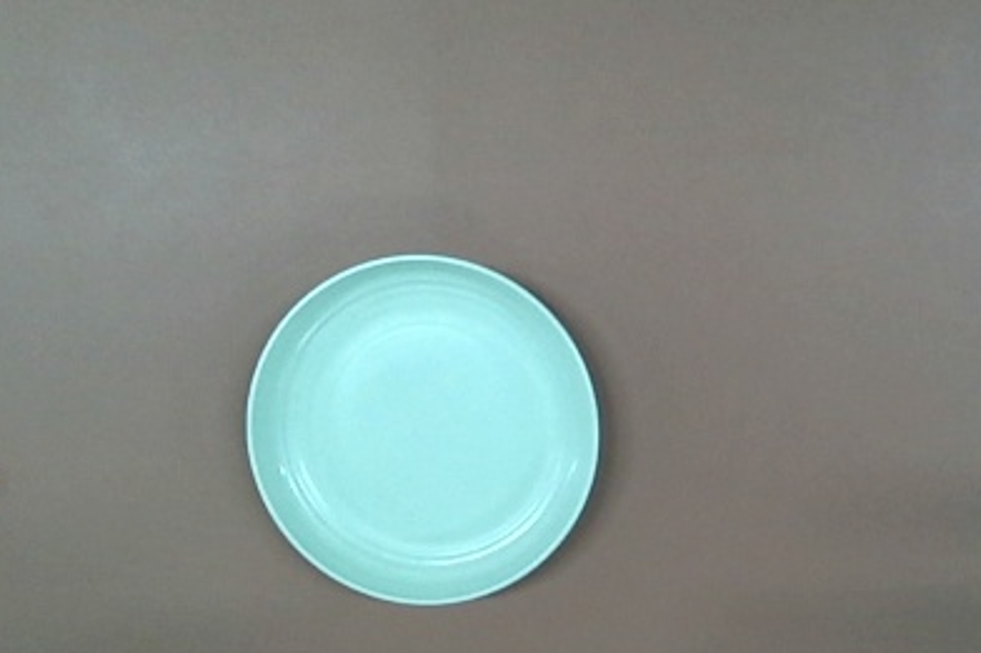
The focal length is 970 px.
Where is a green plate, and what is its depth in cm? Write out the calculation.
Location: (424, 431)
Edges: (246, 430), (601, 430)
Span in pixels = 601 - 246 = 355 px
Actual span ≈ 20.2 cm
Distance = focal length × actual span / span in pixels = 970 × 20.2 / 355 = 55.2 cm
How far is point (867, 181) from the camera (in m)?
0.543
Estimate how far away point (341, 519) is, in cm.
57.0
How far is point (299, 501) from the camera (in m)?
0.565
